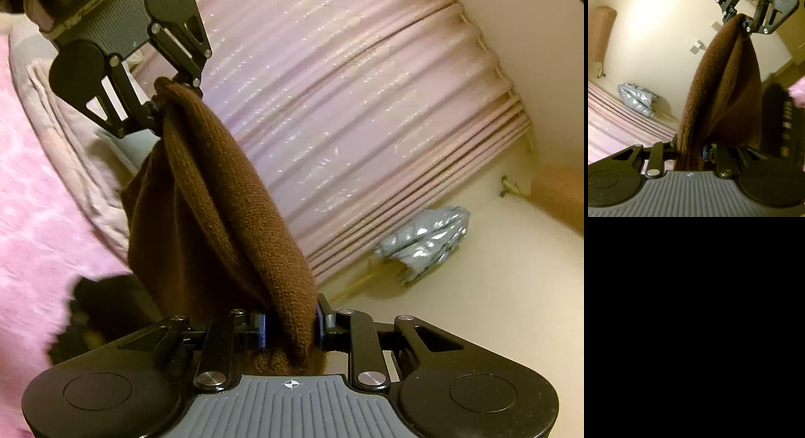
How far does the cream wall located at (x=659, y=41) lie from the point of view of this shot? The depth at the cream wall located at (x=659, y=41) is 123.0 centimeters.
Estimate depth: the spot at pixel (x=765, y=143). The distance from the camera to the spot at pixel (x=765, y=143) is 33.7 centimeters.
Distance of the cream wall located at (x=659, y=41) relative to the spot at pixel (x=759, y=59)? The estimated distance from the cream wall located at (x=659, y=41) to the spot at pixel (x=759, y=59) is 118.8 centimeters.
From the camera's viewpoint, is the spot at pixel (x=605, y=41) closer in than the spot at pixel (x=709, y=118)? no
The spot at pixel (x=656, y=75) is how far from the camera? The distance from the camera to the spot at pixel (x=656, y=75) comes out to 151.7 centimeters.
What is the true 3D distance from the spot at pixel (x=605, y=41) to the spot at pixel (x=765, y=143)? The spot at pixel (x=605, y=41) and the spot at pixel (x=765, y=143) sit about 192.8 centimeters from each other.
